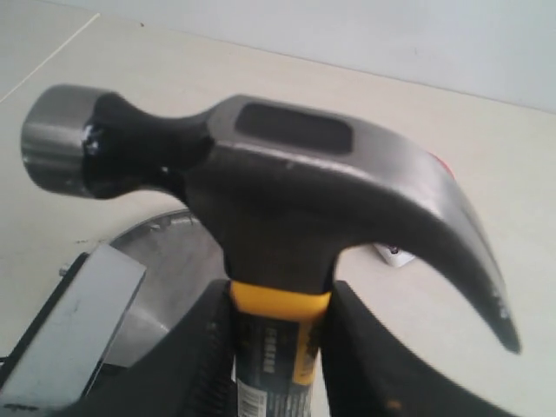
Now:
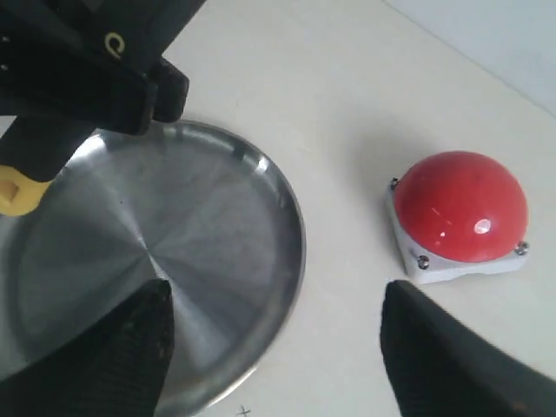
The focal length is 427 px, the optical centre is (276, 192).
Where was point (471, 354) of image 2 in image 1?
on the gripper
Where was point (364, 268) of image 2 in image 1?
[353, 272]
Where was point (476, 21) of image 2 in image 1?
[361, 46]
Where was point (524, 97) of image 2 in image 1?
[423, 88]
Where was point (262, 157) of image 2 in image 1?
hidden
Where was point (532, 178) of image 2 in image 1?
[453, 148]
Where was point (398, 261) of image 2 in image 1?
[377, 256]
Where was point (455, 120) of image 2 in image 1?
[378, 127]
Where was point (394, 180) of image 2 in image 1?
hidden
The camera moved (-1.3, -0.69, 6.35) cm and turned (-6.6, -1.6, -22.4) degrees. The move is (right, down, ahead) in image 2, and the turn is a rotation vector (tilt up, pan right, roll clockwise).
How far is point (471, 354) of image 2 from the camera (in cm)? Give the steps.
Match in image 1: it moves with the camera, so can't triangulate
Estimated depth ≈ 8.1 cm
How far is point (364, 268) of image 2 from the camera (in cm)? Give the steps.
Match in image 1: (353, 272)
Lens distortion: small
Without the rotation = (353, 272) rotated by (6.6, 1.6, 22.4) degrees = (337, 249)
Disparity in x = 337 - 364 = -27 px
Pixels from centre = 337 - 276 = 61 px
Depth = (focal length · move right - pixels from centre · move ahead) / disparity = (427 · (-1.3) - 61 · 6.35) / (-27) = (-555.1 - 387.35) / (-27) = -942.45 / (-27) = 34.9 cm
